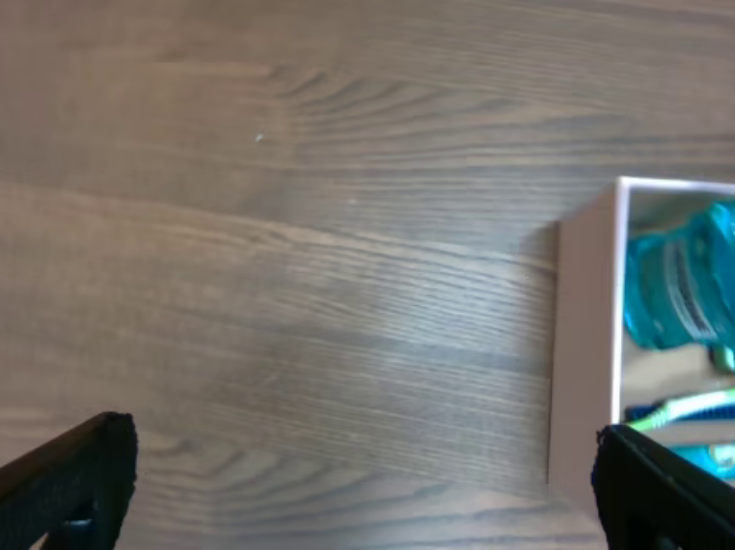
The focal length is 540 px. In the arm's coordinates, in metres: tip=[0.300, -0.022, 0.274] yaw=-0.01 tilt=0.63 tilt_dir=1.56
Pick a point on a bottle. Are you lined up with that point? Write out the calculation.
Bottle: pixel (729, 279)
Spot straight below the gripper: (360, 373)
Offset right in the image: about 0.174 m
Offset up in the image: about 0.051 m
Image right, in the arm's axes = (cos(yaw), sin(yaw)) = (cos(-0.01), sin(-0.01)) = (1.000, -0.010)
Image up, in the arm's axes = (-sin(yaw), cos(yaw)) = (0.010, 1.000)
Move = offset right * image right + offset up * image up = 0.174 * (1.000, -0.010) + 0.051 * (0.010, 1.000) = (0.175, 0.049) m
Target = tip + move = (0.300, -0.022) + (0.175, 0.049) = (0.475, 0.027) m
Length of the move = sqrt(0.175^2 + 0.049^2) = 0.182 m
Lined up (within 0.02 m)? 0.182 >= 0.02, so no
